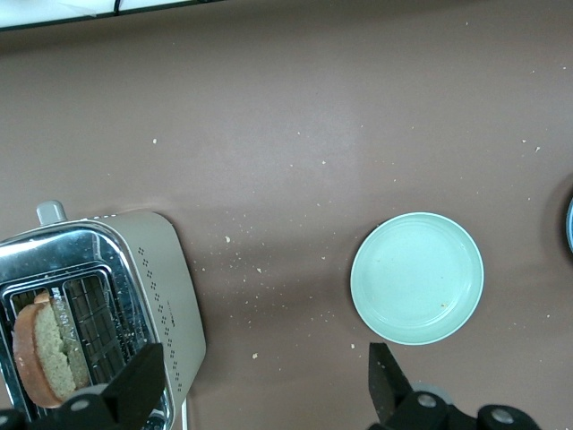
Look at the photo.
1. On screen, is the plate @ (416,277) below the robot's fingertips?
No
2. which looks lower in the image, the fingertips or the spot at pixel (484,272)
The fingertips
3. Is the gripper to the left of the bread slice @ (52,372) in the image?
No
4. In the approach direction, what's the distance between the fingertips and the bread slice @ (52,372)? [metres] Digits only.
0.142
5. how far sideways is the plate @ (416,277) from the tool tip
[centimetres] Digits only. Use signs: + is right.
+20.3
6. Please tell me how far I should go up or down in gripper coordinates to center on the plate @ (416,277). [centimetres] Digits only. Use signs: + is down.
+5.8
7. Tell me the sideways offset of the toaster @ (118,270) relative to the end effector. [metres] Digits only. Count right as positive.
-0.155
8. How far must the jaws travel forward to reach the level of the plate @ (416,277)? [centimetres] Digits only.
35.8
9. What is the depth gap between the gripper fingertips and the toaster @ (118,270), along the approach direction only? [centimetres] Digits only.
17.0
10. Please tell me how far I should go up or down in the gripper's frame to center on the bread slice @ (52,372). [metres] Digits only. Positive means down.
+0.090
